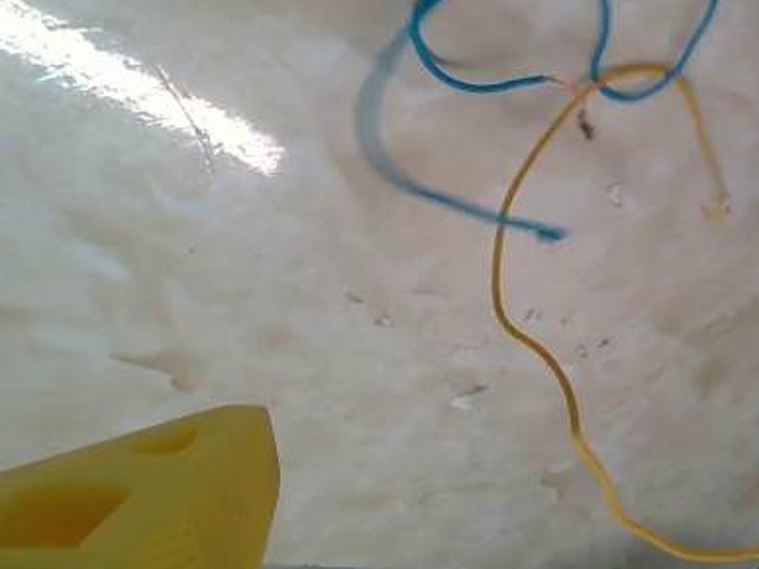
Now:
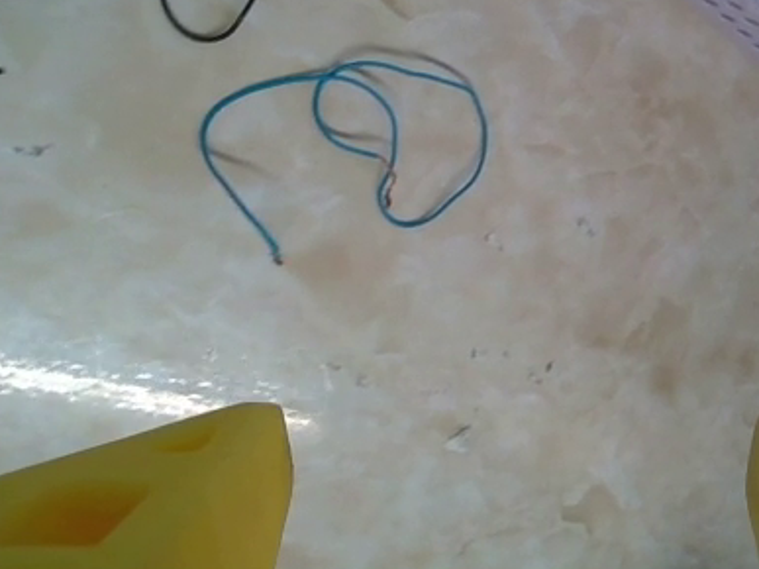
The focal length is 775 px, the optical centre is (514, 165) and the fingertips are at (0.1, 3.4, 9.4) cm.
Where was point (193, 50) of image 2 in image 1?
out of view
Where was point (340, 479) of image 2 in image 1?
[314, 417]
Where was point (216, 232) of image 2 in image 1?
[249, 94]
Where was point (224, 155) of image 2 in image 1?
out of view
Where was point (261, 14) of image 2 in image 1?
out of view
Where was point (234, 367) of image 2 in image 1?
[221, 277]
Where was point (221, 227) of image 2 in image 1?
[258, 88]
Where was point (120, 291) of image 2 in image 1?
[77, 143]
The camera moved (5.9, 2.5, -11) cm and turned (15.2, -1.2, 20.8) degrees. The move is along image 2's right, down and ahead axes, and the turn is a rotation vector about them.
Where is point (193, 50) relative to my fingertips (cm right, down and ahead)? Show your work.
Match in image 1: out of view, so can't triangulate
Estimated depth ≈ 25.7 cm
Right of the camera = (x - centre x) · depth / focal length = (193 - 514) · 25.7 / 775 = -10.6 cm
Down from the camera = (y - centre y) · depth / focal length = (50 - 165) · 25.7 / 775 = -3.8 cm
From the fingertips = (right, down, depth) - fingertips = (-10.6, -3.8, 25.7) - (0.1, 3.4, 9.4) = (-10.7, -7.2, 16.3) cm
Between the fingers? no
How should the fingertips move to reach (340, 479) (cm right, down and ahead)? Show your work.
Match in image 1: (314, 417)
Lens distortion: small
Without the rotation = (314, 417) rotated by (-15.2, 1.2, -20.8) degrees = (460, 730)
Shift in y = 730 - 479 = 251 px
Pixels from centre = 730 - 165 = 565 px
Depth = (focal length · move down - pixels from centre · move ahead) / shift = (775 · 2.5 - 565 · (-11)) / 251 = (1937.5 - (-6215)) / 251 = 8152.5 / 251 = 32.5 cm
Right of the camera ≈ -7.4 cm
Down from the camera ≈ 13.3 cm
From the fingertips = (right, down, depth) - fingertips = (-7.4, 13.3, 32.5) - (0.1, 3.4, 9.4) = (-7.5, 9.9, 23.1) cm
Between the fingers? no
